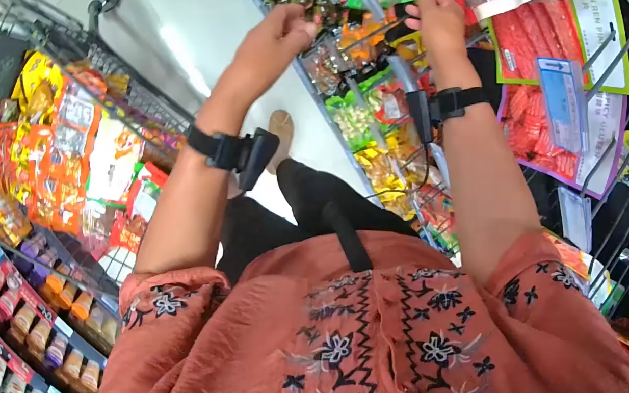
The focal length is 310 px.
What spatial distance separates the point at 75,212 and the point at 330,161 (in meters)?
0.90

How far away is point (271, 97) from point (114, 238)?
0.77 m

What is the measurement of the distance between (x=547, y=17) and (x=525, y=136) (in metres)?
0.19

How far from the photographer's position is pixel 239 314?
25.3 centimetres

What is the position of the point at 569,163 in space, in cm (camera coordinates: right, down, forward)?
(36.5, -3.6, 33.8)

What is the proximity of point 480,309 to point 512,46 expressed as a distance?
0.41 m

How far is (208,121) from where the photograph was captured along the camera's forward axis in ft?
0.97

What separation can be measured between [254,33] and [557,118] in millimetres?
321

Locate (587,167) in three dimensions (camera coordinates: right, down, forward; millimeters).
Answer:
(369, -27, 305)

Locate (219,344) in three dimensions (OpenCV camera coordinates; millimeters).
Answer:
(-73, 115, 215)

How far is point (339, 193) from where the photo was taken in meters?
0.78

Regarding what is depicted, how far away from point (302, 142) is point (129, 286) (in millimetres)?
1010

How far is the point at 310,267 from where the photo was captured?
380mm

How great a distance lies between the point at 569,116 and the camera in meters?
0.18

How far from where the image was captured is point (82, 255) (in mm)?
610

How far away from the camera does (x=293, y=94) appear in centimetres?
115.1

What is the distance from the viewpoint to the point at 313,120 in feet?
3.82

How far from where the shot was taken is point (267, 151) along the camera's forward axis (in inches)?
13.76
